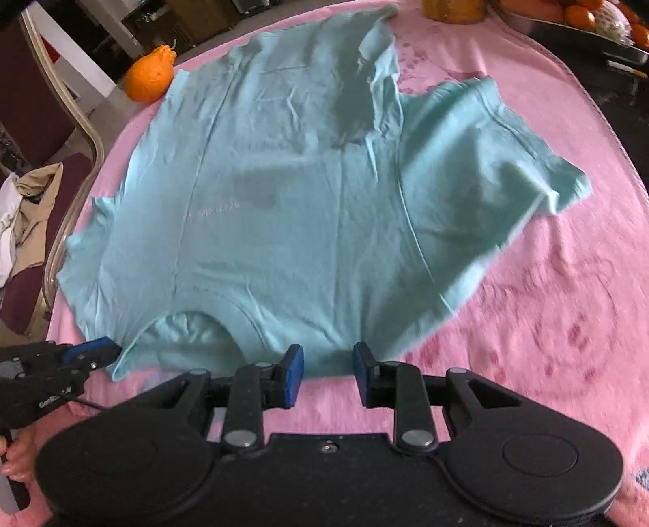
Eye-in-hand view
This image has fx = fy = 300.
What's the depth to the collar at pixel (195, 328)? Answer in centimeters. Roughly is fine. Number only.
20

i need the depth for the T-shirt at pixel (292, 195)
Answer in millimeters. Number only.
215

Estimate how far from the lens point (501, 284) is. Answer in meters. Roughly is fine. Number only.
0.15

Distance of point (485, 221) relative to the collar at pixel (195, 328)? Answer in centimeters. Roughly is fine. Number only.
20

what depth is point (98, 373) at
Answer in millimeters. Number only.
222

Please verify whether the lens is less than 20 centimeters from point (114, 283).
no

